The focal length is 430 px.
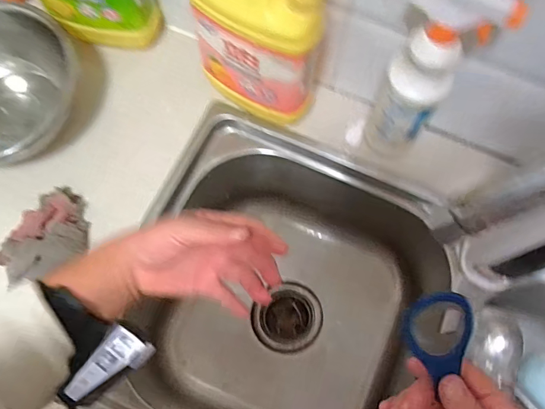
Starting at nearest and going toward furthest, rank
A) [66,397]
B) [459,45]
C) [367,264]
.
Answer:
[66,397] → [459,45] → [367,264]

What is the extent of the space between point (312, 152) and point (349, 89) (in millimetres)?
96

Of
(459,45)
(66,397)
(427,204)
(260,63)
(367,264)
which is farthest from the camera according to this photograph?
(367,264)

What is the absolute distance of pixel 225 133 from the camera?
0.575 metres

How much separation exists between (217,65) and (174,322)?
1.161 ft

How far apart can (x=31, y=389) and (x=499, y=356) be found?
0.565m

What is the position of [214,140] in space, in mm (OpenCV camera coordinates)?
(-76, -84, 583)

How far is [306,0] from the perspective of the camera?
0.393 m

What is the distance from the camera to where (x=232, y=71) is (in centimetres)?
51.0

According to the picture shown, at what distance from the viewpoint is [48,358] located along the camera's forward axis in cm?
31.4

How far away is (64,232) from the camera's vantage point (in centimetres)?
50.6

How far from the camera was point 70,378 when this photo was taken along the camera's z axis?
0.323 meters

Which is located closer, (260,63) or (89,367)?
(89,367)

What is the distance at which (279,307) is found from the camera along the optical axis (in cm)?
71.4

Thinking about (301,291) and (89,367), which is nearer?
(89,367)

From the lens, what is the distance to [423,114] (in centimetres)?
47.3

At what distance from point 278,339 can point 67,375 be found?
378mm

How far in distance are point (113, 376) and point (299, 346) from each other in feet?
1.206

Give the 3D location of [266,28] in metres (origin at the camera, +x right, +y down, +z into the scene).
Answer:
(-0.005, -0.170, 0.428)

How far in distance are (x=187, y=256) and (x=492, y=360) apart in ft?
1.527

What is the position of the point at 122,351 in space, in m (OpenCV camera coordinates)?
(-0.116, 0.114, 0.331)

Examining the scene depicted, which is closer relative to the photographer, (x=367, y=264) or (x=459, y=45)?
(x=459, y=45)

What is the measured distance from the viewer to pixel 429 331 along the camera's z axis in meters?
0.279
